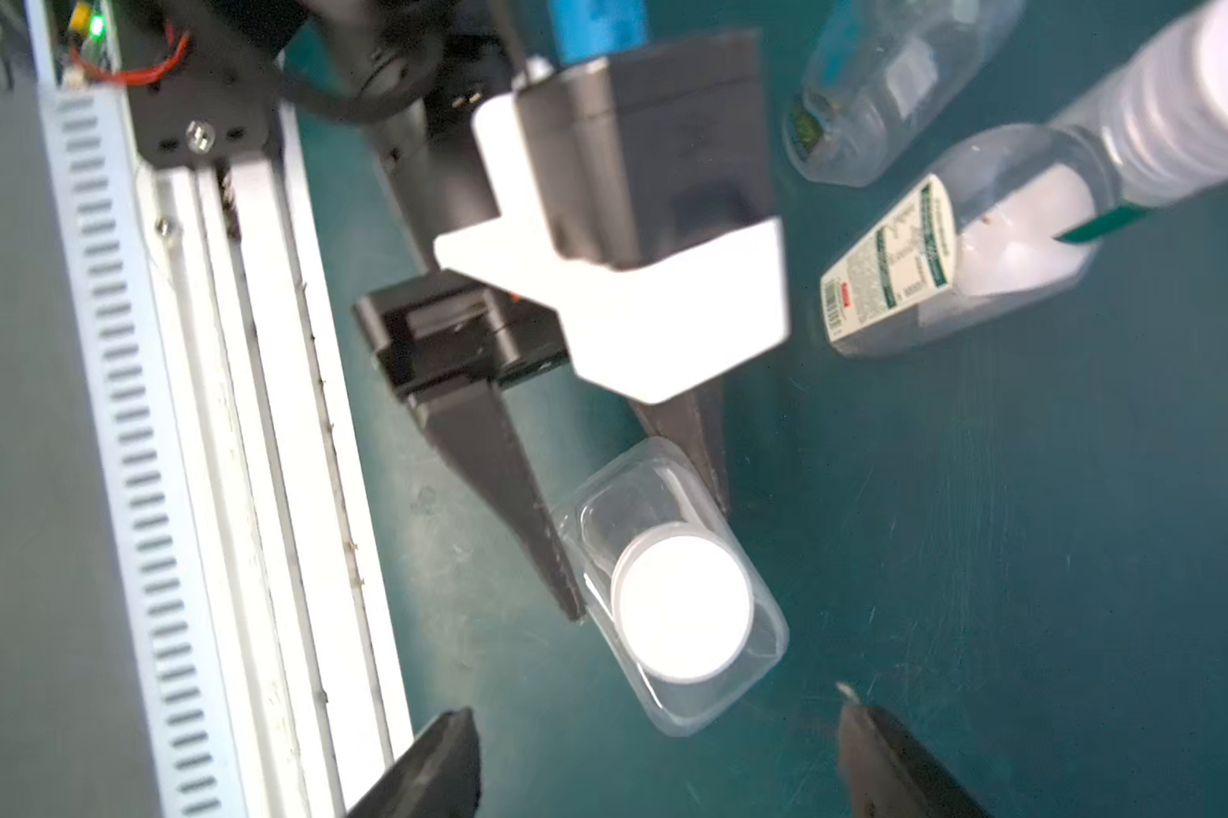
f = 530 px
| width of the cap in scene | 3.8 centimeters. |
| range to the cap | 14.1 centimeters. |
